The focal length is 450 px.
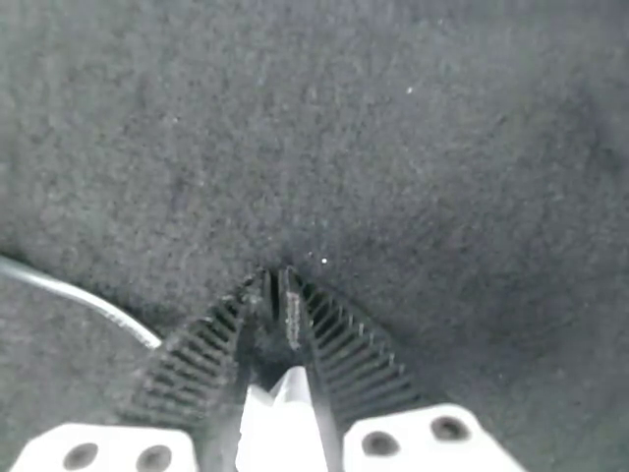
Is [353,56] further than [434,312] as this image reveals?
No

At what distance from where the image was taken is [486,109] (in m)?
0.10

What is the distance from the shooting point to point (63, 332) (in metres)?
0.13

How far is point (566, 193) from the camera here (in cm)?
10.4

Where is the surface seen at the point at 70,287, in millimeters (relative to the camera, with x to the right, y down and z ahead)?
(-64, 16, 121)

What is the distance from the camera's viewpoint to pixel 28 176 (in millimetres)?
110

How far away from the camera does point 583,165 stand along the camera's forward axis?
0.333 feet

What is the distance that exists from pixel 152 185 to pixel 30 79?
1.41 inches

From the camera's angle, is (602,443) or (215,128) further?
(602,443)

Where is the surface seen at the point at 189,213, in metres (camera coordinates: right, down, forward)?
(-0.029, -0.004, 0.110)

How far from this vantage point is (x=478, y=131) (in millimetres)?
100

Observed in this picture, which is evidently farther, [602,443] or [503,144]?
[602,443]

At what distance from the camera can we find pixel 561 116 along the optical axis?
99 millimetres

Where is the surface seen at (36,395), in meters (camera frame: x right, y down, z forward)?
(-0.081, 0.050, 0.134)

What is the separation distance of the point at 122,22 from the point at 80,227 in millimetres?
50

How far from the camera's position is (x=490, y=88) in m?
0.10

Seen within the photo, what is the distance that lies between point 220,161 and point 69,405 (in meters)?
0.09

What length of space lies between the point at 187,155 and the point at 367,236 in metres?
0.05

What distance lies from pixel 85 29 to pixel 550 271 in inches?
4.82

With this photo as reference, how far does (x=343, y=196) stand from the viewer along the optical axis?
0.11 meters

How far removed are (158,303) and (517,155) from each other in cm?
9.7
